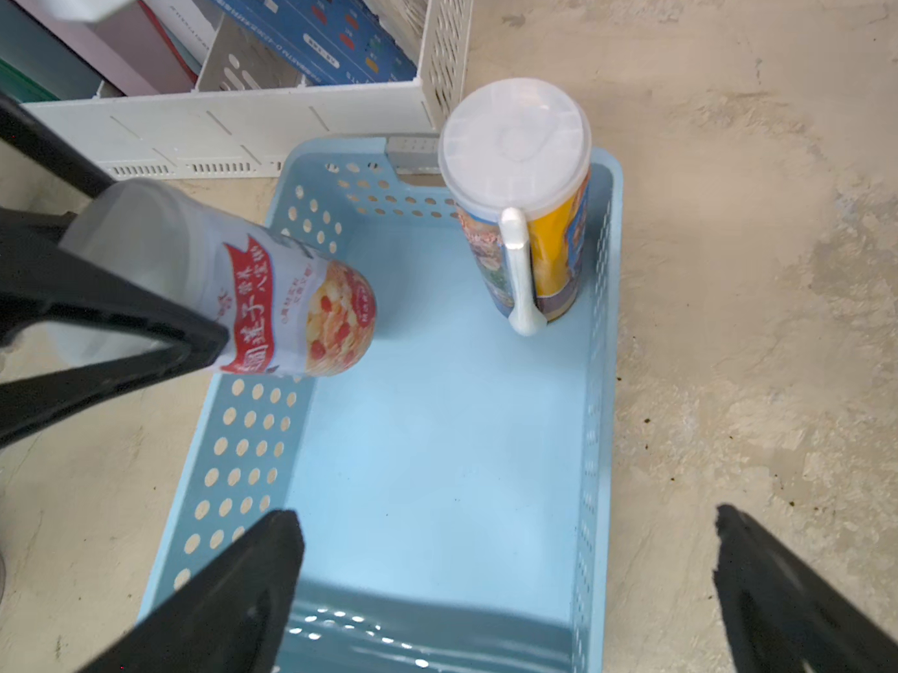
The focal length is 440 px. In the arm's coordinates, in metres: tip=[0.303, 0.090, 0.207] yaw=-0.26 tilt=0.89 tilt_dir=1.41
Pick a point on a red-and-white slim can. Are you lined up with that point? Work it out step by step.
Red-and-white slim can: at (295, 310)
Going straight down, the gripper lands at: (544, 516)
Error right in the image ≈ -0.106 m
Error up in the image ≈ 0.079 m
Image right, in the arm's axes = (cos(yaw), sin(yaw)) = (cos(-0.26), sin(-0.26)) = (0.966, -0.257)
Image up, in the arm's axes = (-sin(yaw), cos(yaw)) = (0.257, 0.966)
Move = error right × image right + error up × image up = -0.106 × (0.966, -0.257) + 0.079 × (0.257, 0.966) = (-0.082, 0.104) m
Target = tip + move = (0.303, 0.090) + (-0.082, 0.104) = (0.221, 0.194) m
Length of the move = √((-0.082)² + 0.104²) = 0.132 m
Lined up (within 0.02 m)? 0.132 ≥ 0.02, so no
